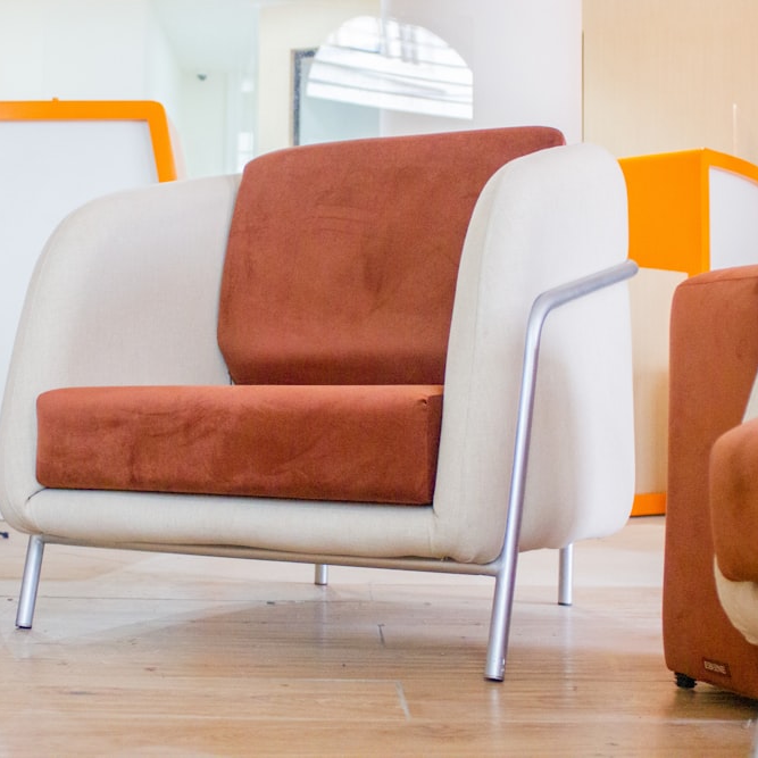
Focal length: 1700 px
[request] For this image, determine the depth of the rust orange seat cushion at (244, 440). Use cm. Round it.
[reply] I'd say 219cm.
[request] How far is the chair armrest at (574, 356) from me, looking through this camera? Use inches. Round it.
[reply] Around 91in.
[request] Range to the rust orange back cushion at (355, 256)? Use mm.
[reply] Roughly 2661mm.
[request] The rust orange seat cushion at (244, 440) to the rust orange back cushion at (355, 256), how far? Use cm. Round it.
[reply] ~56cm
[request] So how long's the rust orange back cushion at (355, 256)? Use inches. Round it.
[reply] Maybe 24in.
